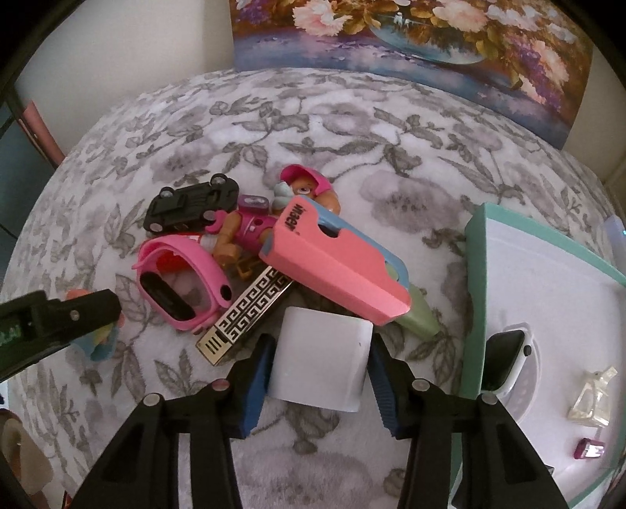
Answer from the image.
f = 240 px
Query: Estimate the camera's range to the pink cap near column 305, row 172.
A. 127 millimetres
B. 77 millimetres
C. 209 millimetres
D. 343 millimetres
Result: A
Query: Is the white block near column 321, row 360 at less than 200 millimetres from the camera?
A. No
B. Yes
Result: B
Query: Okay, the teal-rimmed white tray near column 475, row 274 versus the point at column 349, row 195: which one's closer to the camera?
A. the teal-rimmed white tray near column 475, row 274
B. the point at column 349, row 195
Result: A
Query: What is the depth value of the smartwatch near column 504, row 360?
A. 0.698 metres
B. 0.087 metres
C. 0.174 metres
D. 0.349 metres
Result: B
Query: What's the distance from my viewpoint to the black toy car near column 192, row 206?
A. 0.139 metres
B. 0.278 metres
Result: A
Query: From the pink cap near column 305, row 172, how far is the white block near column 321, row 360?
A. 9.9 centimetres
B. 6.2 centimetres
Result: A
